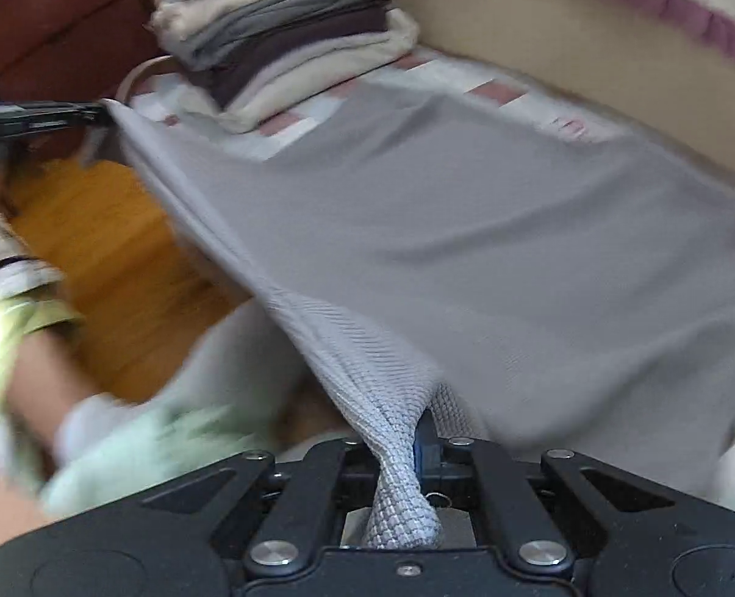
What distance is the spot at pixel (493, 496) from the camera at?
around 0.070 m
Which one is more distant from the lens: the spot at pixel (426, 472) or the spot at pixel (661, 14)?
the spot at pixel (661, 14)
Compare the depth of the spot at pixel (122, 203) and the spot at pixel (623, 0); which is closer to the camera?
the spot at pixel (623, 0)
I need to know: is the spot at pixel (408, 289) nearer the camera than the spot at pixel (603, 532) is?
no
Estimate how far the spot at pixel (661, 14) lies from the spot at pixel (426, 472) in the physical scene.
around 0.569 m
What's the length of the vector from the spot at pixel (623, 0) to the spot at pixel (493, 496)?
around 0.557 m
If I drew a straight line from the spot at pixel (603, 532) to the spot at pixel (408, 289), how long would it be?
around 0.359 m
